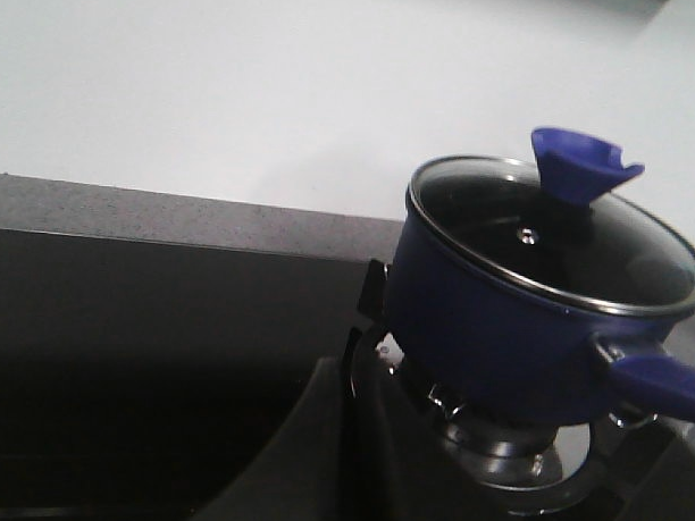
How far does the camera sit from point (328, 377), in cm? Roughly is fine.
10 centimeters
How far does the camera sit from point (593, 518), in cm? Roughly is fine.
34 centimeters
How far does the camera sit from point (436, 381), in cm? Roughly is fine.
31 centimeters
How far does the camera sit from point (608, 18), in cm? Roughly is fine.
52 centimeters
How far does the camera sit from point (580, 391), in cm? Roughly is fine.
28 centimeters
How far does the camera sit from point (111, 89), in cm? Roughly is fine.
49 centimeters
